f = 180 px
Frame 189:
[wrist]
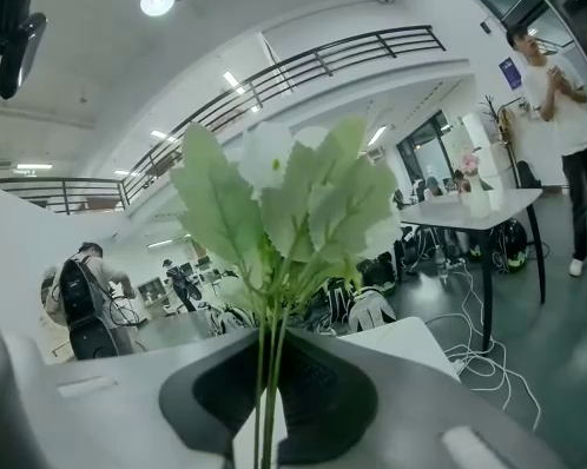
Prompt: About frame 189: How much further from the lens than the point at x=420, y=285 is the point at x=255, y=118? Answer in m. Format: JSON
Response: {"result_m": 0.83}

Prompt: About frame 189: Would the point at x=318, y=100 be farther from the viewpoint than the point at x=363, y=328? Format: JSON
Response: {"result": true}

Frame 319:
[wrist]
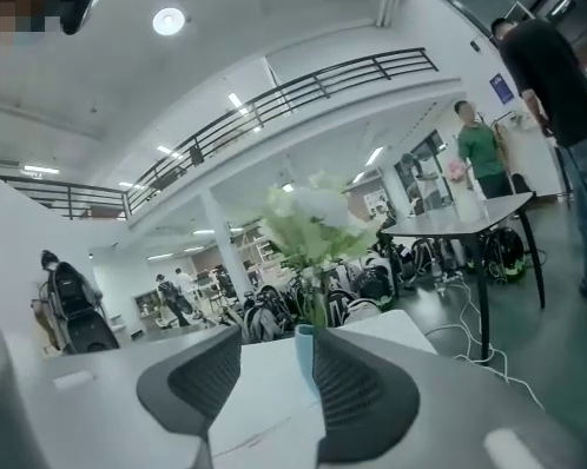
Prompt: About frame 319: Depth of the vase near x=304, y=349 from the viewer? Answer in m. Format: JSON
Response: {"result_m": 0.20}

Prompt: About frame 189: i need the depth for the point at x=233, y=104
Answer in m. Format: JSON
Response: {"result_m": 2.74}

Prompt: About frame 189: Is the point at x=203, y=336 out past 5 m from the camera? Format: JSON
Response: {"result": false}

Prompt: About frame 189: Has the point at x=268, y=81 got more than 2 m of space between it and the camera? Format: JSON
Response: {"result": true}

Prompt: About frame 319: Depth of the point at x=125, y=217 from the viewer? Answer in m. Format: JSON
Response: {"result_m": 3.31}

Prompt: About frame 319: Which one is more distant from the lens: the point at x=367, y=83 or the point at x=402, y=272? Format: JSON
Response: {"result": "point at x=367, y=83"}

